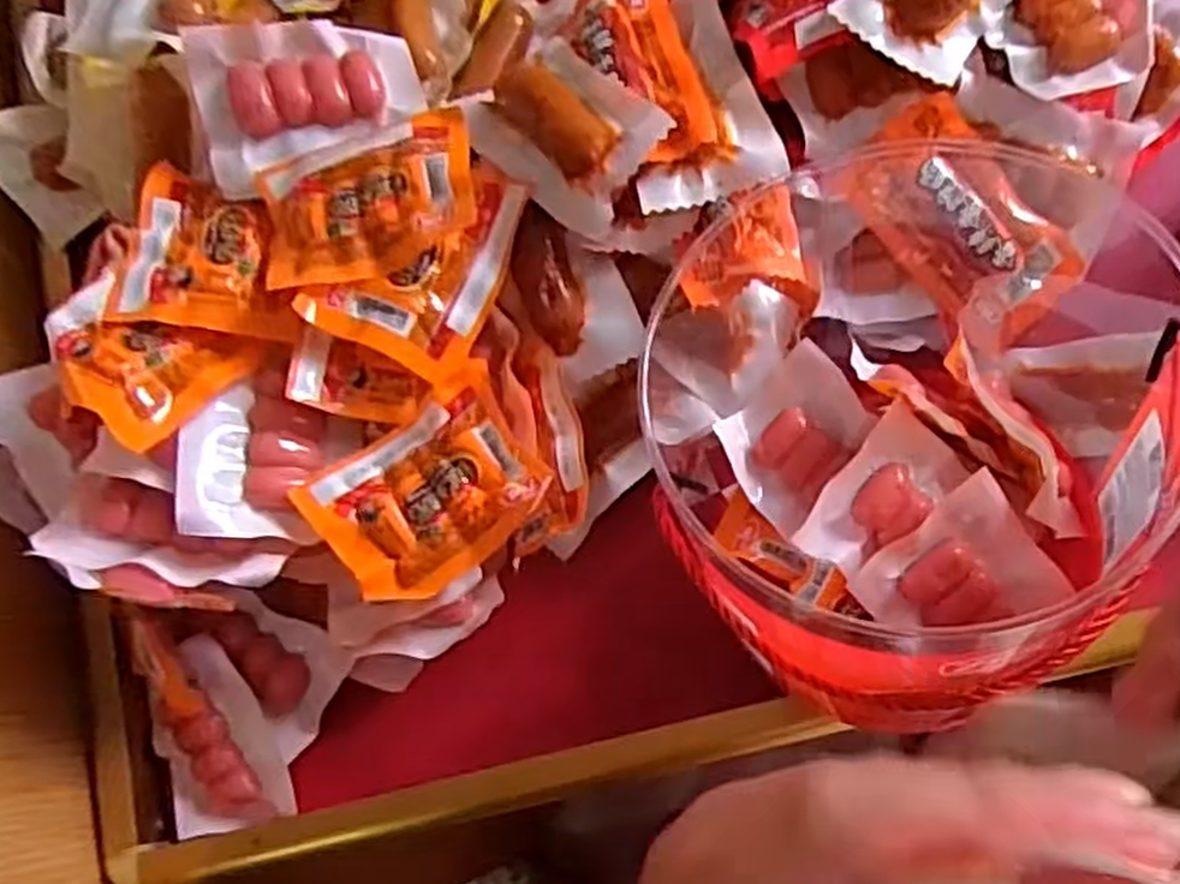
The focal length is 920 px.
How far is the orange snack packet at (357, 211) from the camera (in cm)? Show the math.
Endpoints: (265, 268), (472, 161)
Physical size ≈ 9.6 cm
Apparent size = √((472 − 265)² + (268 − 161)²) = 233 px
Depth = focal length × physical size / apparent size = 920 × 9.6 / 233 = 37.9 cm
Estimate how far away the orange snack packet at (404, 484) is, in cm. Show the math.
Endpoints: (337, 559), (519, 442)
Physical size ≈ 8.9 cm
Apparent size = √((519 − 337)² + (559 − 442)²) = 216 px
Depth = focal length × physical size / apparent size = 920 × 8.9 / 216 = 37.9 cm
